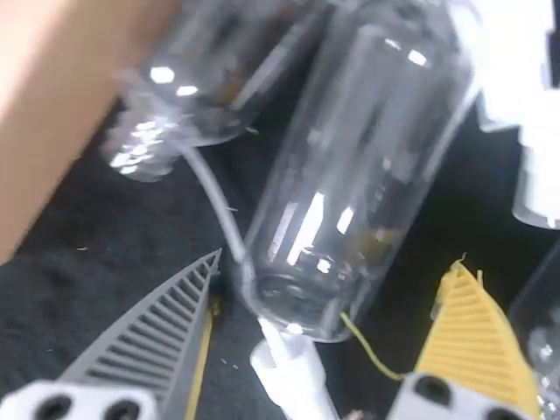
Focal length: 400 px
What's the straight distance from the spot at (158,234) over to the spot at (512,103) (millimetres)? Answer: 130 mm.
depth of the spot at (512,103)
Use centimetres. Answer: 12 cm.
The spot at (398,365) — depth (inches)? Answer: 6 in.
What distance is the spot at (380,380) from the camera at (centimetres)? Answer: 16 cm.
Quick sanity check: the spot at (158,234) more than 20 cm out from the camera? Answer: Nope.
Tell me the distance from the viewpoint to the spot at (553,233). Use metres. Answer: 0.14 m.
